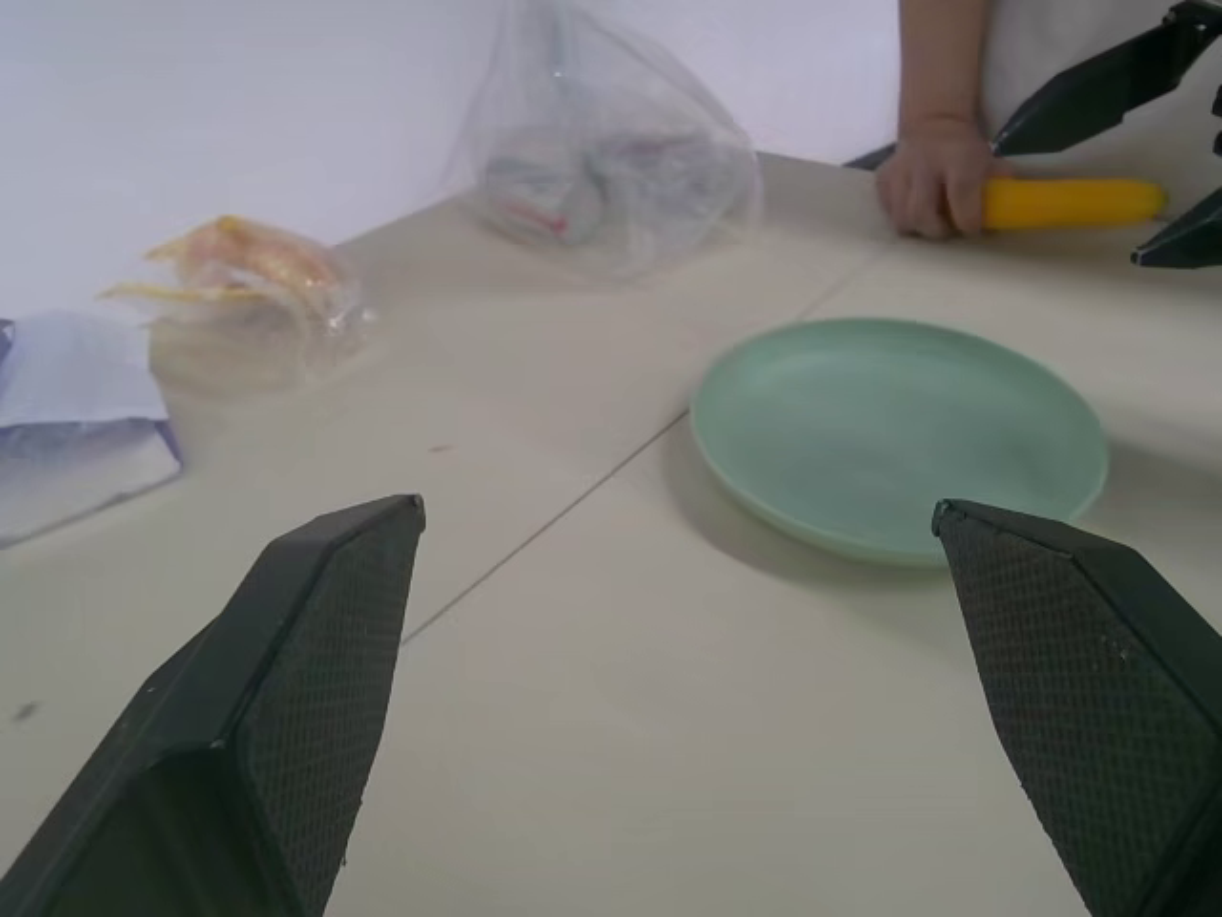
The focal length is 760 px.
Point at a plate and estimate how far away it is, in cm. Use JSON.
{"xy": [837, 428], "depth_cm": 39.0}
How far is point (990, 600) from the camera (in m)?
0.089
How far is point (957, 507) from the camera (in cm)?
9.6
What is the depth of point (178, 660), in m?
0.065
